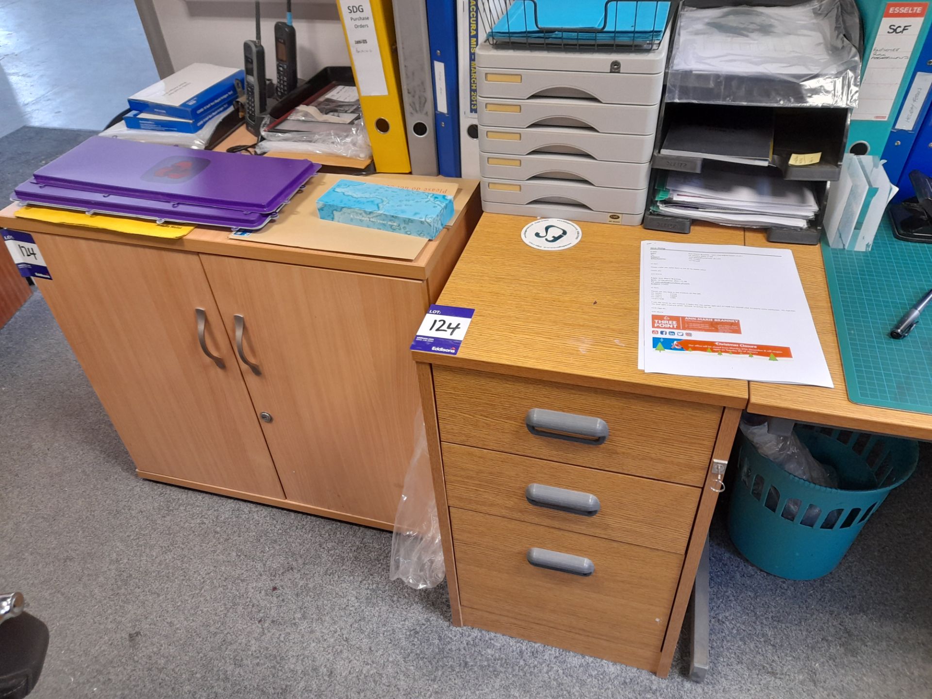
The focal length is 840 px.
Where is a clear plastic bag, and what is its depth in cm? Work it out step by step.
Pixel: (417, 524)
Edges: (417, 589), (419, 410)
Size in the image = √((419 - 417)² + (589 - 410)²) = 179 px
Actual size ≈ 32.2 cm
Distance = focal length · actual size / size in the image = 840 · 32.2 / 179 = 151.1 cm
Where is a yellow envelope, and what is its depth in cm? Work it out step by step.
Pixel: (103, 221)
Edges: (15, 211), (188, 232)
Size in the image = √((188 - 15)² + (232 - 211)²) = 174 px
Actual size ≈ 27.0 cm
Distance = focal length · actual size / size in the image = 840 · 27.0 / 174 = 130.3 cm
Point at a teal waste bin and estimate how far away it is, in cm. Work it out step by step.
Pixel: (808, 508)
Edges: (735, 545), (916, 442)
Size in the image = √((916 - 735)² + (545 - 442)²) = 208 px
Actual size ≈ 36.1 cm
Distance = focal length · actual size / size in the image = 840 · 36.1 / 208 = 145.8 cm
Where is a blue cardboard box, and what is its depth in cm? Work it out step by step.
Pixel: (386, 208)
Edges: (317, 199), (452, 216)
Size in the image = √((452 - 317)² + (216 - 199)²) = 136 px
Actual size ≈ 20.4 cm
Distance = focal length · actual size / size in the image = 840 · 20.4 / 136 = 126.0 cm
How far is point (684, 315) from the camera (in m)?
1.101
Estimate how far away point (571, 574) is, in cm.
130.2
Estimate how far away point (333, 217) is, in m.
1.288
